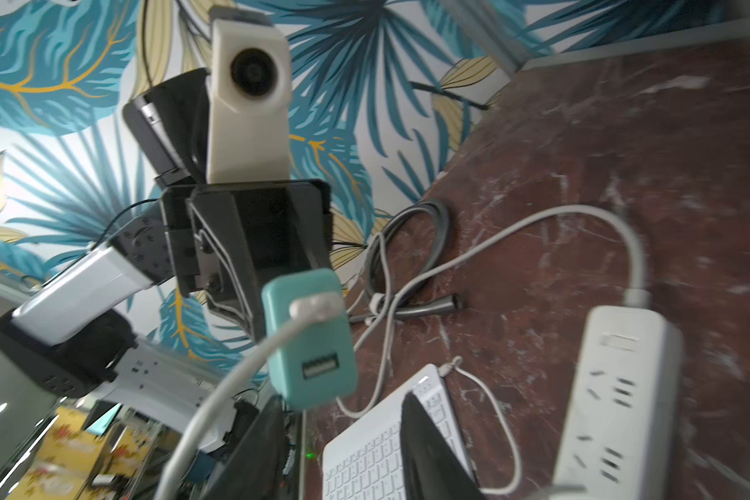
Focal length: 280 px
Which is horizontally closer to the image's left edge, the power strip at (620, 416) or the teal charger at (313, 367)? the teal charger
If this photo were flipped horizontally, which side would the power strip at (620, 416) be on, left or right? left
